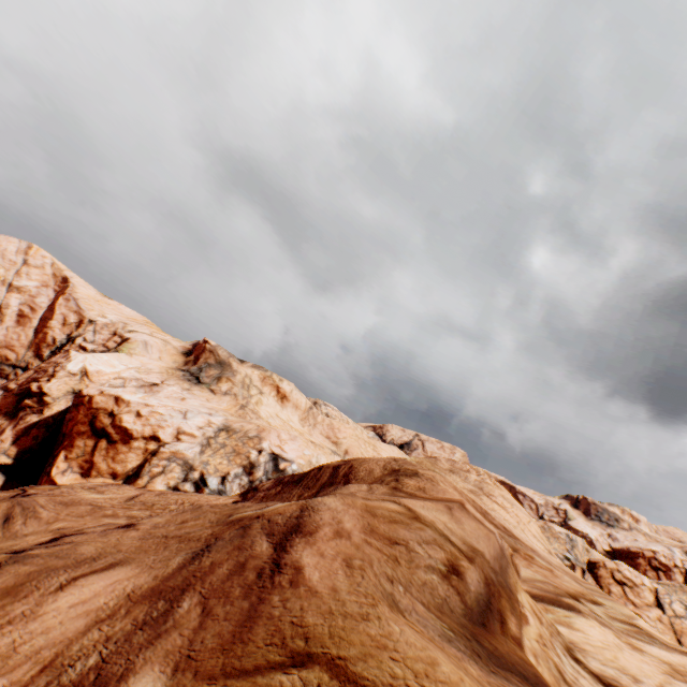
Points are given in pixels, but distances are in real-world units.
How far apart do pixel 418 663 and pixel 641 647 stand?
6032 millimetres

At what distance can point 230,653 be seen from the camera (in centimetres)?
348

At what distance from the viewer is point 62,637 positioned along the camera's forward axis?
3686 mm

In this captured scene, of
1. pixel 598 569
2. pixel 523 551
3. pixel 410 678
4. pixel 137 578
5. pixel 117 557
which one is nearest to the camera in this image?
pixel 410 678

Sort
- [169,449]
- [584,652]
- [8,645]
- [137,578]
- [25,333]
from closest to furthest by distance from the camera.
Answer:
[8,645], [137,578], [584,652], [169,449], [25,333]

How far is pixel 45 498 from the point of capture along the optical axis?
7.61 m

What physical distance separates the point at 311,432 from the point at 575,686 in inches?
1445

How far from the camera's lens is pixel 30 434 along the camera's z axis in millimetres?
23156

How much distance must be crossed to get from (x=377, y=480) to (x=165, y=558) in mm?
6000

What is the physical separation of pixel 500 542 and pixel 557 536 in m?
51.0

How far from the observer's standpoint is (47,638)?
366 cm

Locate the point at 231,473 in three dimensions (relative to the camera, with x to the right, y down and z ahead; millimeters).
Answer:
(-7327, 8519, 22438)

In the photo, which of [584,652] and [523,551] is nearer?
[584,652]

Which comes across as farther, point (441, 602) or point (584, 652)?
point (584, 652)

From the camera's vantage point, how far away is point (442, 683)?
9.76 ft

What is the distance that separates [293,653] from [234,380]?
113ft

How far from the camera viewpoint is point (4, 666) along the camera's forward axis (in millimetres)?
3320

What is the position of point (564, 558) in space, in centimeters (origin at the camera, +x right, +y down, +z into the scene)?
(2745, 2679, 4275)

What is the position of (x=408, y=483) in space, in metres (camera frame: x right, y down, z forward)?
(1.75, 3.77, 9.24)

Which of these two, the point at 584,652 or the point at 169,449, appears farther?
the point at 169,449

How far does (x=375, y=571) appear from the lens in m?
4.69

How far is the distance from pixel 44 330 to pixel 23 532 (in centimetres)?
3558

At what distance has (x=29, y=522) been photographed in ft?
22.1
